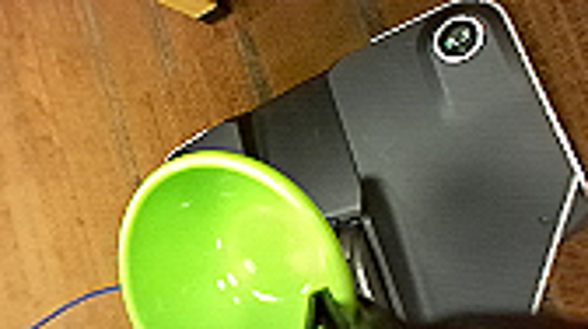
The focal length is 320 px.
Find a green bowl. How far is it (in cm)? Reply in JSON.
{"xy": [232, 253], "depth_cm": 16.6}
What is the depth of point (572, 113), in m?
0.54
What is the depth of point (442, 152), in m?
0.41
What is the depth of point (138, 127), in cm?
111.7
